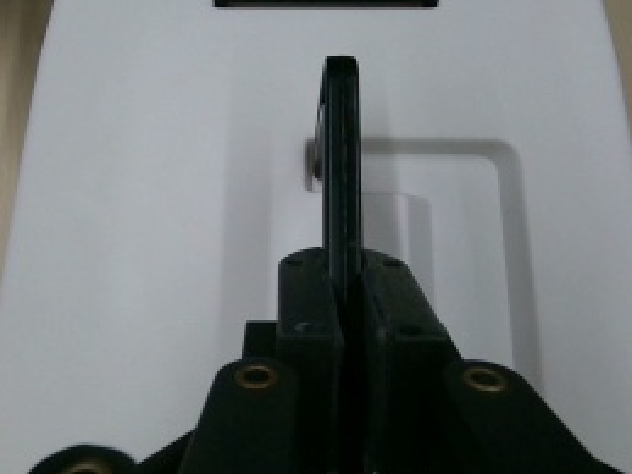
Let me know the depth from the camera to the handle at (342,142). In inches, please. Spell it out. Four inches
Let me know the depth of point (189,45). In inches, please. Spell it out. Six inches
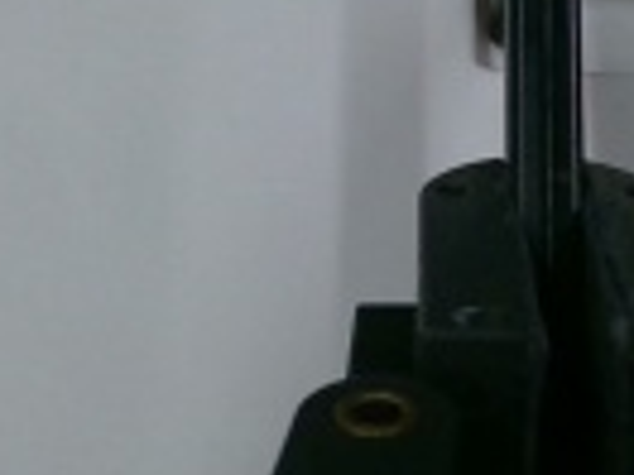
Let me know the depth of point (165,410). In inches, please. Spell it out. Five inches
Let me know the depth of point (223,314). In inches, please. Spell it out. Five inches
